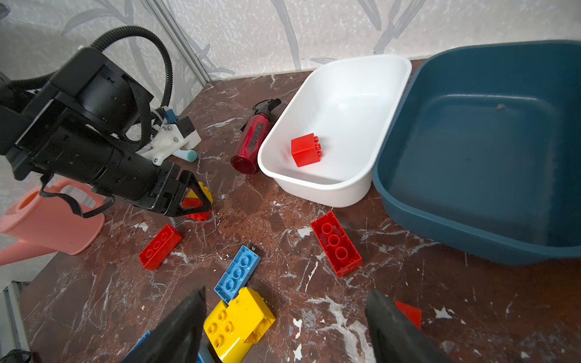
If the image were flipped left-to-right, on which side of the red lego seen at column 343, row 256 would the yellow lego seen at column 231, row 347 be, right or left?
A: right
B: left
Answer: A
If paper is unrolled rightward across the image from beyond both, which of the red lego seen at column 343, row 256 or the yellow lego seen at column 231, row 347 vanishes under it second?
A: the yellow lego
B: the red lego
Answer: B
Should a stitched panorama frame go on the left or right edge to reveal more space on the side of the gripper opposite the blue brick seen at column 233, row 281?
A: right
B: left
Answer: A
